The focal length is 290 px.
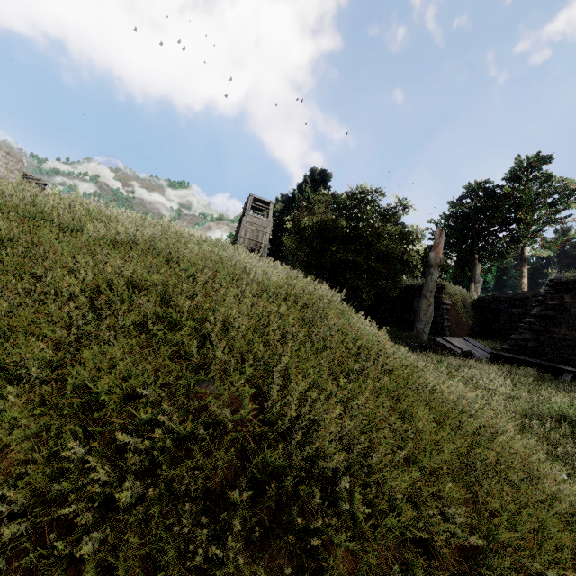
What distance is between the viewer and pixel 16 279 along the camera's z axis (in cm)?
162

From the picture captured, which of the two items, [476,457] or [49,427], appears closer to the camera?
[49,427]

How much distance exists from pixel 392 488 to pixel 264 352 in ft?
3.02

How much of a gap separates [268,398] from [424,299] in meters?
11.2

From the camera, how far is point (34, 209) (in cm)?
225

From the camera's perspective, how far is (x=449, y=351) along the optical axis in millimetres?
9477

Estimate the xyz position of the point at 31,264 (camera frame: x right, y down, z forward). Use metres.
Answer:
(-1.51, -0.14, 1.70)

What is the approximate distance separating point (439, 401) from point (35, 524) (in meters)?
2.26

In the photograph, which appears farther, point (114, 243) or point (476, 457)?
point (114, 243)

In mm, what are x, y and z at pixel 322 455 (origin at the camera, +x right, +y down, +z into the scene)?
(167, 808, 1386)

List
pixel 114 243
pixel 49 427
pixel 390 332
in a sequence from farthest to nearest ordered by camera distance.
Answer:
pixel 390 332, pixel 114 243, pixel 49 427

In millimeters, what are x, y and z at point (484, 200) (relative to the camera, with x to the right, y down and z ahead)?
(16067, -7170, 23531)

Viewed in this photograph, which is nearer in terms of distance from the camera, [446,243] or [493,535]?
[493,535]

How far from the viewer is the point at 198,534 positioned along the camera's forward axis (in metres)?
1.08

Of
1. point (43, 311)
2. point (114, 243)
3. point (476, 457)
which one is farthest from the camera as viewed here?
point (114, 243)

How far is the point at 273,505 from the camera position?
3.85 ft

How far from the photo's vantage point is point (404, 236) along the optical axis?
526 inches

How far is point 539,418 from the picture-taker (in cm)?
420

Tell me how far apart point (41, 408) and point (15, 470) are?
0.23 m

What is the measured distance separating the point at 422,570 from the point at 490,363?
8359 millimetres

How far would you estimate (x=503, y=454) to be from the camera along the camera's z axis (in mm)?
1633

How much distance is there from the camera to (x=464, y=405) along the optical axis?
2117mm

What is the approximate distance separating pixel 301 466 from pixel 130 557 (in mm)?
713
